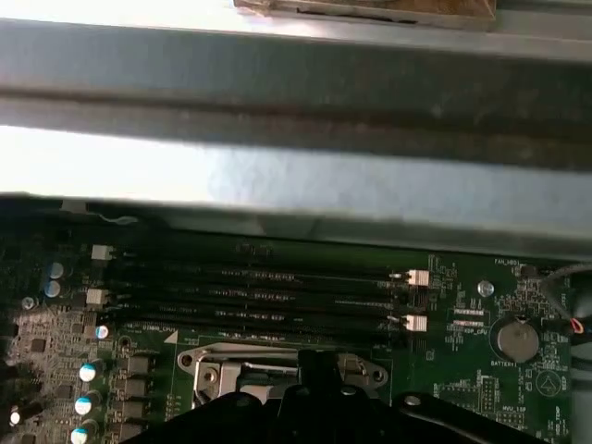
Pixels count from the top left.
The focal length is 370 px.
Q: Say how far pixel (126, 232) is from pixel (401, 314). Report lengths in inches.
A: Approx. 5.6 in.
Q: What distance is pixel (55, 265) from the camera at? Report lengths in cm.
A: Approx. 17.6 cm.
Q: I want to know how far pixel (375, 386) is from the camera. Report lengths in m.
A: Approx. 0.176 m.
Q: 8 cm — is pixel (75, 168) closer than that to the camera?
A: Yes.
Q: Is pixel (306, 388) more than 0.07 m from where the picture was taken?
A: Yes.
